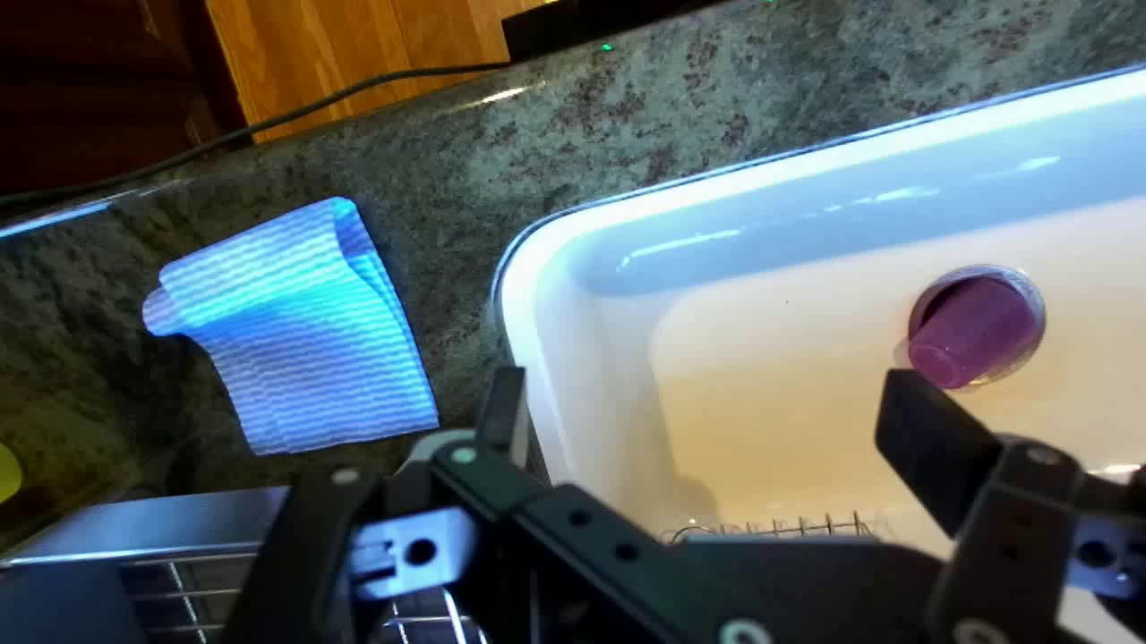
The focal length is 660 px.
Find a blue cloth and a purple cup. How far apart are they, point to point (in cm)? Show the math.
Blue cloth: pixel (304, 332), depth ≈ 45.7 cm
Purple cup: pixel (976, 332), depth ≈ 57.5 cm
Offset across the image ≈ 53.9 cm
Depth offset = 57.5 − 45.7 = 11.8 cm
Distance = √(offset across the image² + depth offset²) = √(53.9² + 11.8²) = 55.2 cm
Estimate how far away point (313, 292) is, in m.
0.432
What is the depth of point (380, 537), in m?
0.107
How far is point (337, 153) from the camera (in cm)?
43.7
